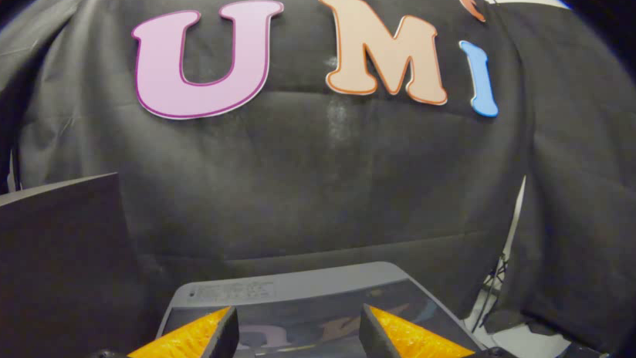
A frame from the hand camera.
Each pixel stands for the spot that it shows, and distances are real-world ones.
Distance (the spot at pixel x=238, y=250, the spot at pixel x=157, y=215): 16 cm
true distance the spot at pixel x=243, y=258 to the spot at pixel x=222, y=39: 45 cm
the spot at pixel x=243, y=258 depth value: 42 cm
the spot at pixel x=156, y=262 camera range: 37 cm
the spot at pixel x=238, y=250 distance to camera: 41 cm
